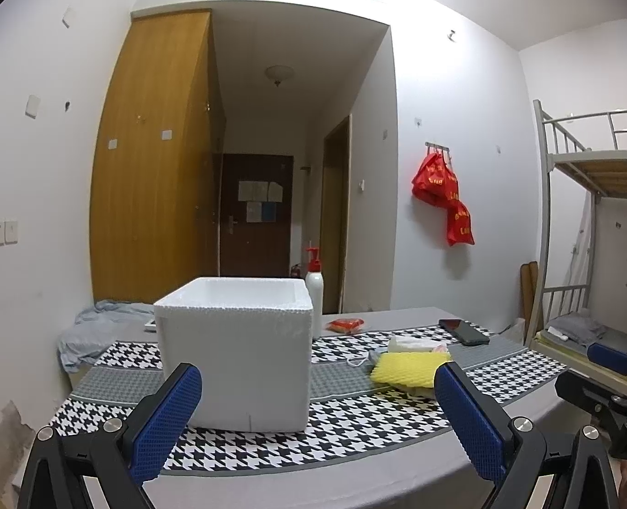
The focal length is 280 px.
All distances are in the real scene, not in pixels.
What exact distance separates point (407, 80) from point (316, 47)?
0.941 m

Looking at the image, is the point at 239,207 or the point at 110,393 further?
the point at 239,207

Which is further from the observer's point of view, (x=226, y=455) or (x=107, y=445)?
(x=226, y=455)

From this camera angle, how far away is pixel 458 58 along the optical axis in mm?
1643

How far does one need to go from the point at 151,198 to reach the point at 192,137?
1.763 feet

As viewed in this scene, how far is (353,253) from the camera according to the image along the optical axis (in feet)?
7.494

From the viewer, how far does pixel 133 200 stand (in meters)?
1.360

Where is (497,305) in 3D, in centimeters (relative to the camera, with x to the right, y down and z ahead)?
(150.1, 38.0, 192.8)

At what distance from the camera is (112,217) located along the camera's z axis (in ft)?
4.381

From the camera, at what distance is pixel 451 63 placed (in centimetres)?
163.1

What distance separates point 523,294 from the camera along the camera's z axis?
1.958 meters

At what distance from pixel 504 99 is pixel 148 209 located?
285.2 centimetres

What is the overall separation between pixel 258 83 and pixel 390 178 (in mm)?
2022

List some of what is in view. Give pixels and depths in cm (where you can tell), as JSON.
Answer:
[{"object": "white foam box", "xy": [242, 353], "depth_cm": 27.5}, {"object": "bunk bed", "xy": [621, 174]}, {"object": "black phone", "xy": [464, 331], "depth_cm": 62.0}, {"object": "yellow foam net", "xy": [405, 369]}, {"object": "white tissue pack", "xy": [411, 342], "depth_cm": 44.7}]

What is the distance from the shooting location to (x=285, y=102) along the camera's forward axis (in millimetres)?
3209

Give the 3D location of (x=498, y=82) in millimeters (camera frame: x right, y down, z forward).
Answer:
(1615, -1586, 1763)

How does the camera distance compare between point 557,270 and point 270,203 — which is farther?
point 270,203

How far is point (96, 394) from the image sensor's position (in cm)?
30.0
